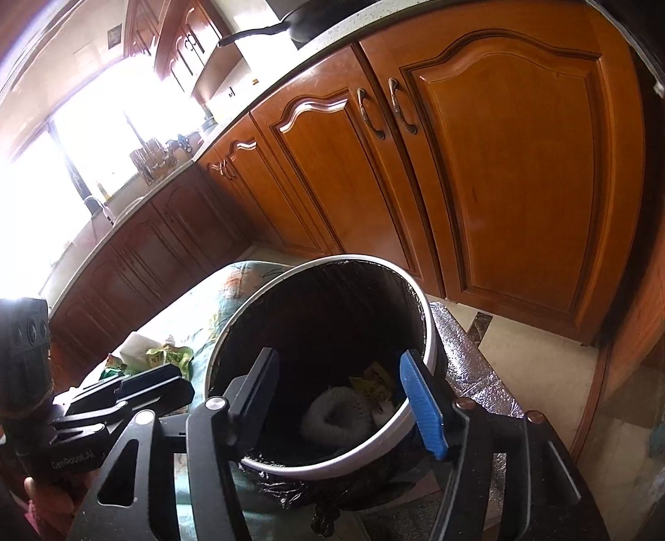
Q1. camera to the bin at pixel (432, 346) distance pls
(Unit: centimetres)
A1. 13.3 centimetres from the camera.

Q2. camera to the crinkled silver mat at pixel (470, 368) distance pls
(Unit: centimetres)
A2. 35.1 centimetres from the camera.

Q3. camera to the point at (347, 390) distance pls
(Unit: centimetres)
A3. 23.9 centimetres from the camera.

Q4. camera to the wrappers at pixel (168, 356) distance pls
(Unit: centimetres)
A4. 26.0 centimetres from the camera.

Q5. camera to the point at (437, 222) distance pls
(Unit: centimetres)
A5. 50.1 centimetres from the camera.

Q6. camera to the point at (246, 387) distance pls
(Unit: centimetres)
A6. 8.4 centimetres from the camera.

